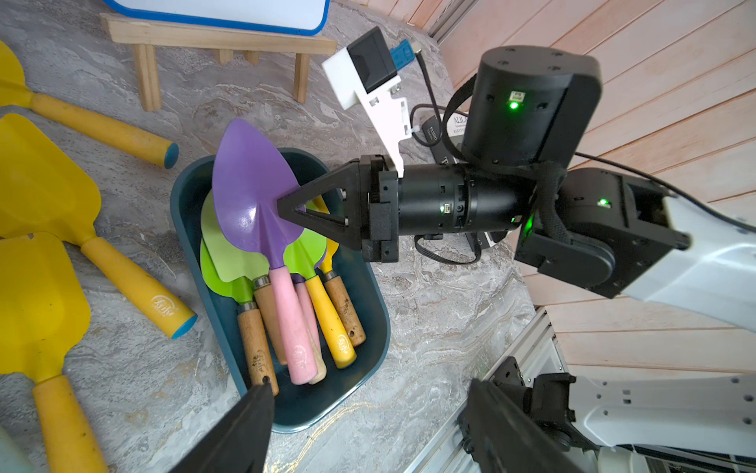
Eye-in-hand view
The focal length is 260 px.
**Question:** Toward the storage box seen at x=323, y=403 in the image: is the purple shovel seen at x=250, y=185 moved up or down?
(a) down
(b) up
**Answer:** (a)

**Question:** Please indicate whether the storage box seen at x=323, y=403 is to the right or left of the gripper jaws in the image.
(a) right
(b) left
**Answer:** (b)

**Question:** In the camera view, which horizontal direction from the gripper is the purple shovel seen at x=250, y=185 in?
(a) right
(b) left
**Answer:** (b)

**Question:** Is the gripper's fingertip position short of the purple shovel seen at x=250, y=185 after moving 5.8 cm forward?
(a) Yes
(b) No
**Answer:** (a)

